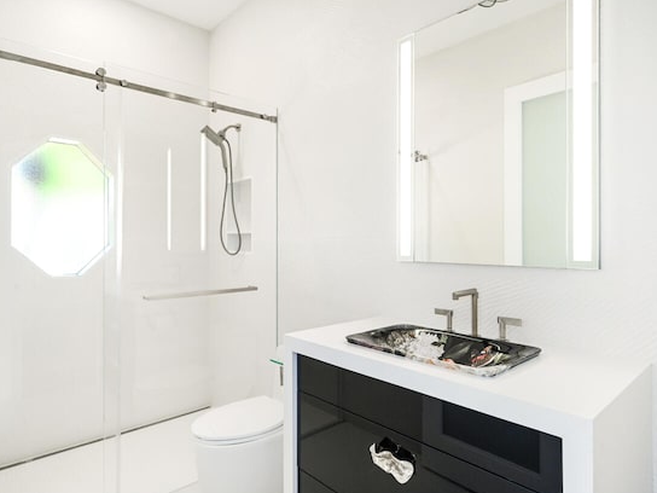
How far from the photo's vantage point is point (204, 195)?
7.37 ft

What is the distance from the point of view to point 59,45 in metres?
2.43

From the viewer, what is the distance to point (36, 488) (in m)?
1.97

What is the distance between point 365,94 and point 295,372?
1.28 metres

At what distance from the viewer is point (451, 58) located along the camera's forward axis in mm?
1648

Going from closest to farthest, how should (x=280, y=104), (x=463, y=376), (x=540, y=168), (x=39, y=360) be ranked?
(x=463, y=376)
(x=540, y=168)
(x=39, y=360)
(x=280, y=104)

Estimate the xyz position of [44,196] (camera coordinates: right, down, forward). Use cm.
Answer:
(-133, -23, 191)

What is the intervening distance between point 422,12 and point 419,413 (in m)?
1.54

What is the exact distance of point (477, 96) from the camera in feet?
5.15

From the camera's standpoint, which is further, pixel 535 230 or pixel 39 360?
pixel 39 360

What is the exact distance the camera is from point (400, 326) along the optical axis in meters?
1.64

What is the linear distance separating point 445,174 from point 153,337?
5.30ft

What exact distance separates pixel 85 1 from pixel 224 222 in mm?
1640

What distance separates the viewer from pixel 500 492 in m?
0.99

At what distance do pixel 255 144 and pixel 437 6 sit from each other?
1.25 metres

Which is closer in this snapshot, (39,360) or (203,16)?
(39,360)

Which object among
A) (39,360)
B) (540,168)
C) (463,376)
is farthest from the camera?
(39,360)

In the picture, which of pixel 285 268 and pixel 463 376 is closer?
pixel 463 376

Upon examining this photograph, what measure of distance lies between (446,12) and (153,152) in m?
1.46

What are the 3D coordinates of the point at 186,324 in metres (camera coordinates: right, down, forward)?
(-0.77, 0.42, 2.24)

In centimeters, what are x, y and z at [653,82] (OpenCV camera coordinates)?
(90, -45, 119)

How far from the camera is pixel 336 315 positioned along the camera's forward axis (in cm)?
211

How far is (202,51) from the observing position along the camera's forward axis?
3.06 meters
